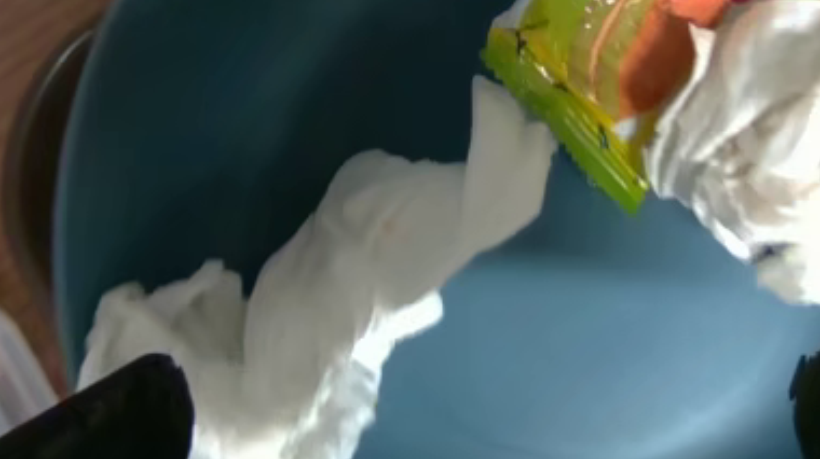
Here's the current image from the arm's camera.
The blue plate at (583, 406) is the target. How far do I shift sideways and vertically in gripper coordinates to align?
right 2.4 centimeters / down 6.2 centimeters
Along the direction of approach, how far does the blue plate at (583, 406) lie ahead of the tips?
approx. 5.5 centimeters
